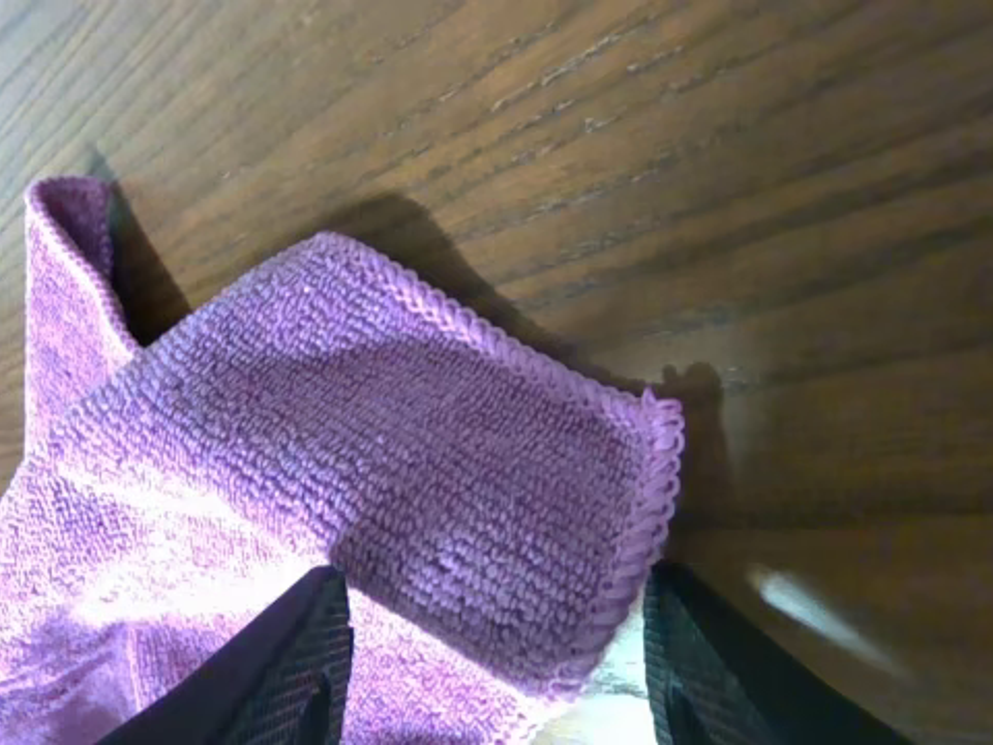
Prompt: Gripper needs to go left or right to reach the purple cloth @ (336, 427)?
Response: left

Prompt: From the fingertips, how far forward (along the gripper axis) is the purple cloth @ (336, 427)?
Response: 1.5 centimeters

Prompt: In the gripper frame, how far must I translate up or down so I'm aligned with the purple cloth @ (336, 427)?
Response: up: 2.2 centimeters

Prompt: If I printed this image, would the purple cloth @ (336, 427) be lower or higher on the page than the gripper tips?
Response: higher

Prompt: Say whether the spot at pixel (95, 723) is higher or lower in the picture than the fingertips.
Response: lower

